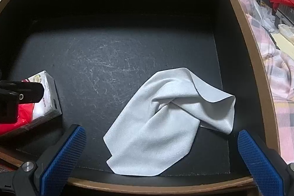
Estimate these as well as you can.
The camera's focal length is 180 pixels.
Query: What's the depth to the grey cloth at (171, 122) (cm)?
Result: About 17.3 centimeters
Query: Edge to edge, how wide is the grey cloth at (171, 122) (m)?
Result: About 0.086 meters
